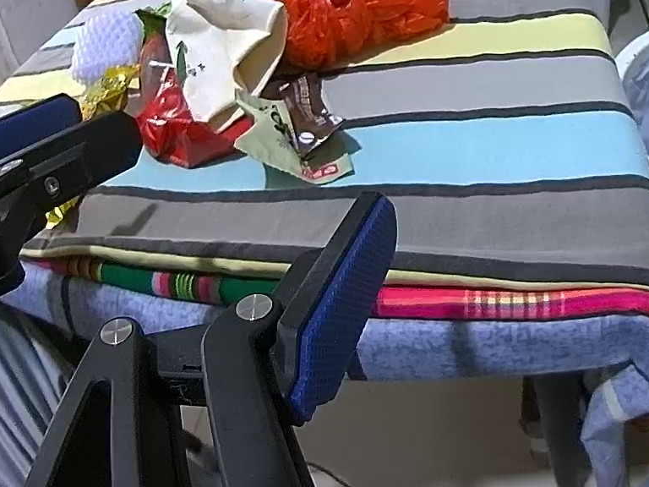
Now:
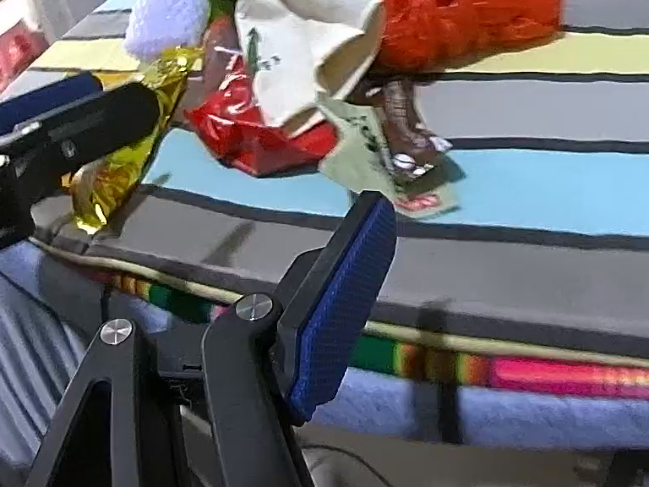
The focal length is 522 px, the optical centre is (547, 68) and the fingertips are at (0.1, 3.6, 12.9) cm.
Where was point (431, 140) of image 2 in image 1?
[329, 118]
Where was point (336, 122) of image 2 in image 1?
[252, 112]
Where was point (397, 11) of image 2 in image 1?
[299, 15]
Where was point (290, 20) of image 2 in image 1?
[212, 32]
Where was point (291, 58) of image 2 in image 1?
[214, 65]
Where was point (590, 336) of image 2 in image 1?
[455, 262]
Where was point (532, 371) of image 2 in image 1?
[408, 297]
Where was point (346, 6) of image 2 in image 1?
[256, 13]
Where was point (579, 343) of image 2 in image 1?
[444, 268]
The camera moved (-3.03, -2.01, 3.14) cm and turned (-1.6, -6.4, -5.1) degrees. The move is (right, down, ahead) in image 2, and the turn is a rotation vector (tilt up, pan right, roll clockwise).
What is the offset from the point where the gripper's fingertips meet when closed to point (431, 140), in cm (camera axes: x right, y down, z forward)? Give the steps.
Match in image 1: (329, 118)
Lens distortion: large, but it mostly cancels out here
Corrected for the turn = (329, 118) rotated by (1.6, 6.4, 5.1) degrees = (392, 85)
Parallax in y = 85 - 140 = -55 px
Pixels from centre = 85 - 68 = 17 px
Depth = (focal length * move down - pixels from centre * move ahead) / parallax = (522 * (-2.01) - 17 * 3.14) / (-55) = (-1049.22 - 53.38) / (-55) = -1102.6 / (-55) = 20.0 cm
Right of the camera ~ -4.6 cm
Down from the camera ~ 2.8 cm
Offset = (right, down, depth) - fingertips = (-4.6, 2.8, 20.0) - (0.1, 3.6, 12.9) = (-4.7, -0.8, 7.1) cm
Between the fingers? no
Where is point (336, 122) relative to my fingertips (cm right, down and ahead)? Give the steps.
Match in image 1: (252, 112)
Lens distortion: large, but it mostly cancels out here
Corrected for the turn = (252, 112) rotated by (1.6, 6.4, 5.1) degrees = (323, 73)
Parallax in y = 73 - 122 = -49 px
Pixels from centre = 73 - 68 = 5 px
Depth = (focal length * move down - pixels from centre * move ahead) / parallax = (522 * (-2.01) - 5 * 3.14) / (-49) = (-1049.22 - 15.7) / (-49) = -1064.92 / (-49) = 21.7 cm
Right of the camera ~ -9.4 cm
Down from the camera ~ 2.4 cm
Offset = (right, down, depth) - fingertips = (-9.4, 2.4, 21.7) - (0.1, 3.6, 12.9) = (-9.5, -1.2, 8.8) cm
Between the fingers? no
